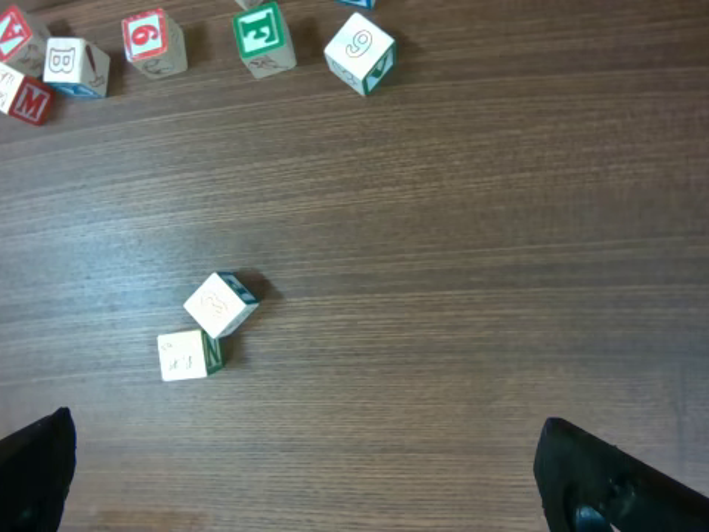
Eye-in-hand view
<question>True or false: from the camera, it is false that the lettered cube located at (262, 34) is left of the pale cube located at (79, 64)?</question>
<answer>True.</answer>
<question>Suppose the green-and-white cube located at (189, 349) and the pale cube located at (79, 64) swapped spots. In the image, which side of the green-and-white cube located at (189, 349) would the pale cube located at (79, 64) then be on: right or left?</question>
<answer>Right.</answer>
